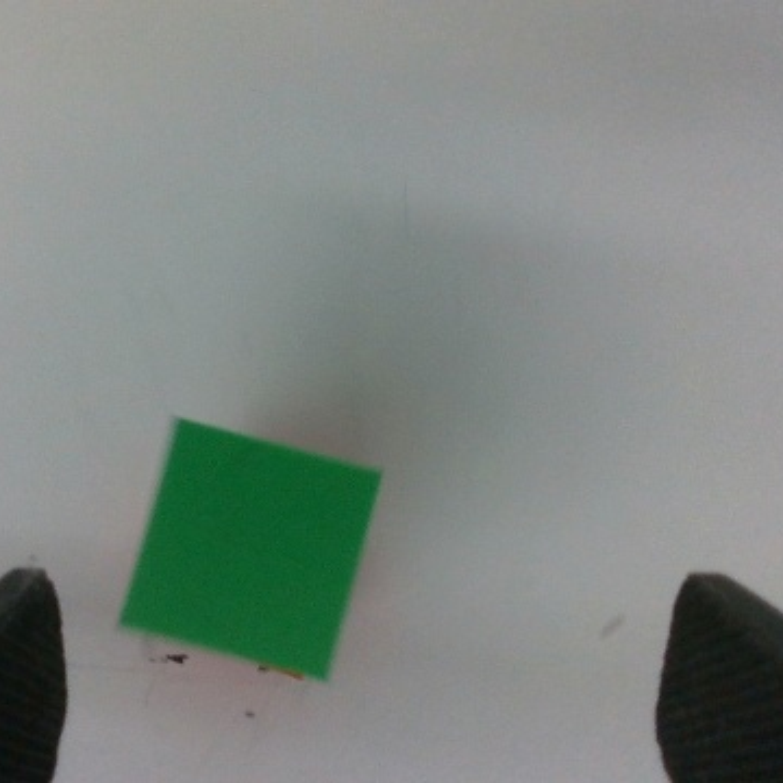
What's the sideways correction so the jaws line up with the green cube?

left 16 mm

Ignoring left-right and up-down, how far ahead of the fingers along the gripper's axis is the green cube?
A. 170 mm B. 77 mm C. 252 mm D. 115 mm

B. 77 mm

